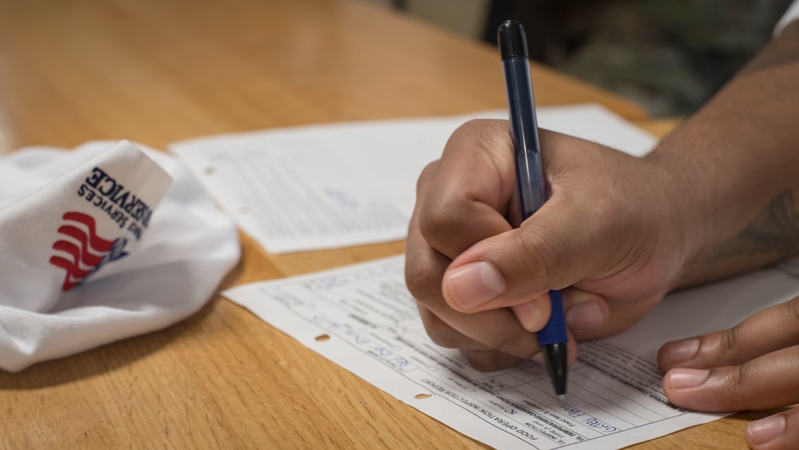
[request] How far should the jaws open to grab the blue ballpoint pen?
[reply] About 10 mm
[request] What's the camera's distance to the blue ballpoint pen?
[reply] About 407 mm
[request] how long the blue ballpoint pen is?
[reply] About 140 mm
